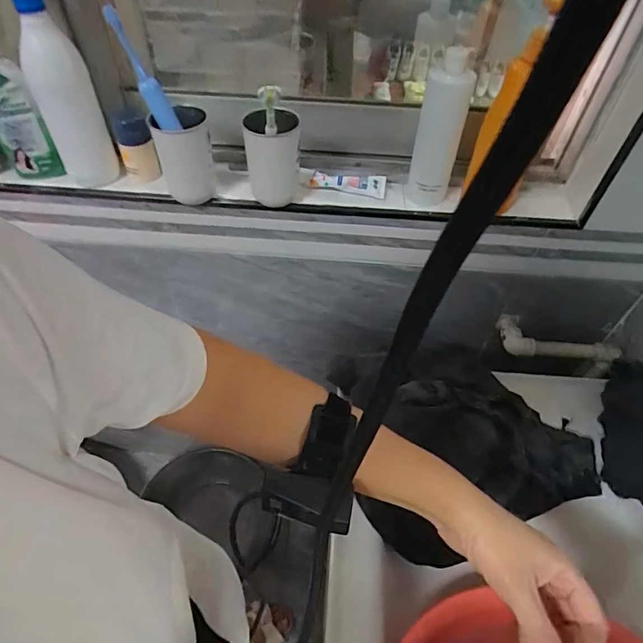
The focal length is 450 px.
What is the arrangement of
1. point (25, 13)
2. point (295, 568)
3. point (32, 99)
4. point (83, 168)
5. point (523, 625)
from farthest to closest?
point (295, 568) > point (83, 168) > point (32, 99) > point (25, 13) > point (523, 625)

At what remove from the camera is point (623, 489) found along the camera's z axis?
1.886ft

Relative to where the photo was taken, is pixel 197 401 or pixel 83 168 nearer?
pixel 197 401

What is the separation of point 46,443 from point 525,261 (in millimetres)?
725

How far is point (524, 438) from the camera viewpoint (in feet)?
2.008

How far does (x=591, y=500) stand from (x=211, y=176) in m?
0.688

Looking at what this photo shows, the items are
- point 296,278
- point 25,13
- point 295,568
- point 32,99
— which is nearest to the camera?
point 25,13

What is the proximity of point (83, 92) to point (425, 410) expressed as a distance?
2.083 feet

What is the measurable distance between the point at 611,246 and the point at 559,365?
22.7 cm

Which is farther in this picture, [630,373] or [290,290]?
[290,290]

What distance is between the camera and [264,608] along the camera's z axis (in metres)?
1.169

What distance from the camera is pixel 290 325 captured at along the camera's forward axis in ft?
2.947

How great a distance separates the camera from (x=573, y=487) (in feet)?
1.913

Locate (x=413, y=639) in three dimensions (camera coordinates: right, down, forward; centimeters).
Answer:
(10.1, 34.7, 48.9)

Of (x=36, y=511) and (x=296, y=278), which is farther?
(x=296, y=278)

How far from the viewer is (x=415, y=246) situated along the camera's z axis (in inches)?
28.99

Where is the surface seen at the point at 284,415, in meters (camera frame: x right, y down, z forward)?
(-0.031, 0.078, 0.372)

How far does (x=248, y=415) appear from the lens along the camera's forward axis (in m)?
0.364

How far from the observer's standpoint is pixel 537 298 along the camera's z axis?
32.73 inches

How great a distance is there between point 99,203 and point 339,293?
0.425 m

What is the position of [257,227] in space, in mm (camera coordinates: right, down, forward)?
(-103, -152, 721)

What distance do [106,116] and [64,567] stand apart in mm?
628

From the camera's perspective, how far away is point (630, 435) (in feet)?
1.886
